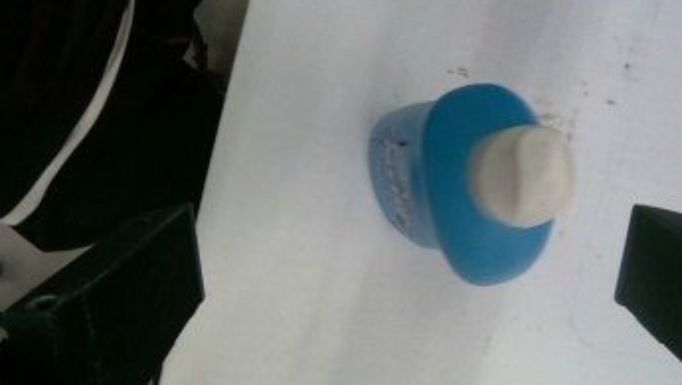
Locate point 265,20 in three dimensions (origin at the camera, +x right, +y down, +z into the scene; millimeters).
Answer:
(-53, -121, 306)

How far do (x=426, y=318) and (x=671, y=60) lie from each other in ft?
0.942

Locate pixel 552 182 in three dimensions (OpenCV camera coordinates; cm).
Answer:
(6.4, -0.3, 12.5)

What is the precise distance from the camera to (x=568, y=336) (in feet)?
1.113

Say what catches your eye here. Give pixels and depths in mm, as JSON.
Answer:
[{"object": "bottle", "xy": [463, 188], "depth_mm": 152}]

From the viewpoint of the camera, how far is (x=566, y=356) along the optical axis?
34.0 centimetres

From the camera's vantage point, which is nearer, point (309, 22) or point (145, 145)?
point (309, 22)

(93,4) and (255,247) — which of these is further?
(93,4)

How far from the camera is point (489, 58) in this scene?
31.9cm

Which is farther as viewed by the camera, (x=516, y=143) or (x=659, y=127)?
(x=659, y=127)

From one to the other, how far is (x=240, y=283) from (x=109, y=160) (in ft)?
0.609

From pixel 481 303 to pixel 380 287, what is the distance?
82mm

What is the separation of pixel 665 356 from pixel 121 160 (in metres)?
0.508

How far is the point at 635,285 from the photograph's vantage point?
87 millimetres

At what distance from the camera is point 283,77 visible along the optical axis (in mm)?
310

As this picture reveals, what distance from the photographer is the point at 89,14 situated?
1.160 ft

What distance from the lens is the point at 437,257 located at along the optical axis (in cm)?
32.7

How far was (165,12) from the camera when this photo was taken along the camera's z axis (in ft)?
1.351
